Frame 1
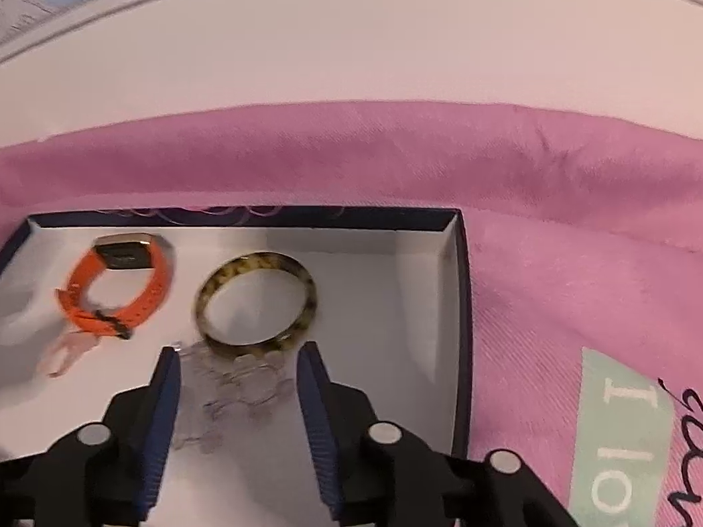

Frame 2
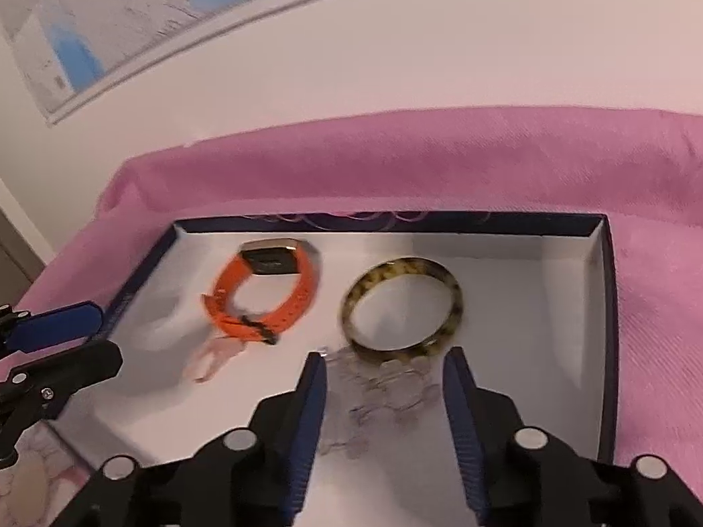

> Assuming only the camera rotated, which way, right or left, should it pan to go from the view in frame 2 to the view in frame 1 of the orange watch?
right
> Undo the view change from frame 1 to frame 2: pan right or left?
right
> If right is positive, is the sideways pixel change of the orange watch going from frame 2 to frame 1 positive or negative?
negative
